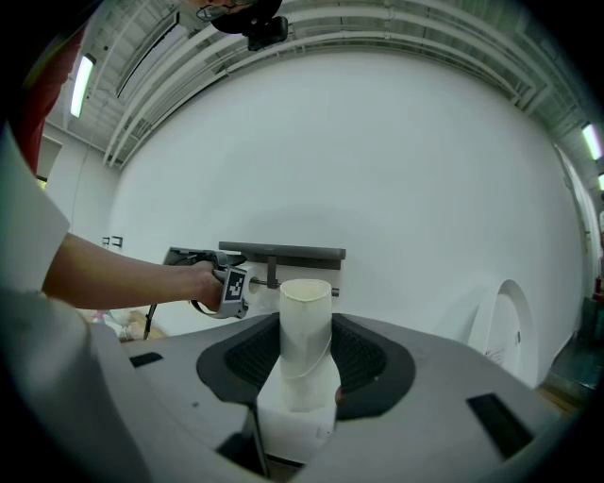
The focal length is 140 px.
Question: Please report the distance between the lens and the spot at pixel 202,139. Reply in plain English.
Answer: From where the picture was taken, the spot at pixel 202,139 is about 24 inches away.

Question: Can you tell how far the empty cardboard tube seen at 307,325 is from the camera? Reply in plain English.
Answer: Along the camera's viewing axis, the empty cardboard tube seen at 307,325 is 4 inches out.

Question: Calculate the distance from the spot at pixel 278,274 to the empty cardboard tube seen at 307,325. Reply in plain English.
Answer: The spot at pixel 278,274 and the empty cardboard tube seen at 307,325 sit about 11 inches from each other.

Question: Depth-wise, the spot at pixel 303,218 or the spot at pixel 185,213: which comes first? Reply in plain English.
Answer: Checking the spot at pixel 303,218 against the spot at pixel 185,213, the one with less depth is the spot at pixel 303,218.

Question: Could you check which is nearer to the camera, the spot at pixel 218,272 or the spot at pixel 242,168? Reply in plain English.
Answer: Of the spot at pixel 218,272 and the spot at pixel 242,168, the lower depth value goes to the spot at pixel 218,272.

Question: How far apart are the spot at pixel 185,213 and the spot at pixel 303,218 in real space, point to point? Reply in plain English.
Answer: A string stretched from the spot at pixel 185,213 to the spot at pixel 303,218 would measure 21 inches.

